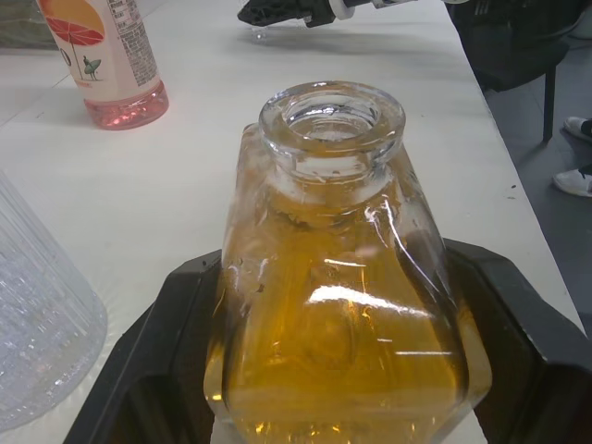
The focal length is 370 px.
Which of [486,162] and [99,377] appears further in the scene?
[486,162]

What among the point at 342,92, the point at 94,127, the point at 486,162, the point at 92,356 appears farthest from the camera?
the point at 94,127

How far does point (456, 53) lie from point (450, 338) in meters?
0.367

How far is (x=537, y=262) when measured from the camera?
17.4 cm

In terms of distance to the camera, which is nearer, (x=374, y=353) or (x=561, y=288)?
(x=374, y=353)

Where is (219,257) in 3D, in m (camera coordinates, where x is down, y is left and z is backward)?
(0.008, 0.018, -0.087)

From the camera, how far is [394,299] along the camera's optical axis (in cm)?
7.2

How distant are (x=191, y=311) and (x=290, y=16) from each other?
1.213ft

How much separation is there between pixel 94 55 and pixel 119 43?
0.018 m

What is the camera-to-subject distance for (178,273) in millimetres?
80

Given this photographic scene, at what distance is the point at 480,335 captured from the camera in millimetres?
72

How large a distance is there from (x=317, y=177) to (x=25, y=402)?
0.442 feet

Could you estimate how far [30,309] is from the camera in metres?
0.118

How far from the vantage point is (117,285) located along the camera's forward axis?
18.1cm

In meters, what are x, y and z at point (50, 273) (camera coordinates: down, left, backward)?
(0.018, 0.086, -0.126)

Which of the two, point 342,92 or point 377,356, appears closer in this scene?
point 377,356

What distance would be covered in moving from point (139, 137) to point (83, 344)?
17.9 cm

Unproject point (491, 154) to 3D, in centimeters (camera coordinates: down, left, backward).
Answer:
(-4.4, -12.8, -23.7)

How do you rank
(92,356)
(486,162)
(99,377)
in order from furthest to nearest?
(486,162) > (92,356) > (99,377)

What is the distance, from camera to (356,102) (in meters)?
0.089

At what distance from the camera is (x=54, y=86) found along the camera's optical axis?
1.133ft

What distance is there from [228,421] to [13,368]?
95mm

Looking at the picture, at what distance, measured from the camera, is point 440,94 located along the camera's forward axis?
29.8 cm
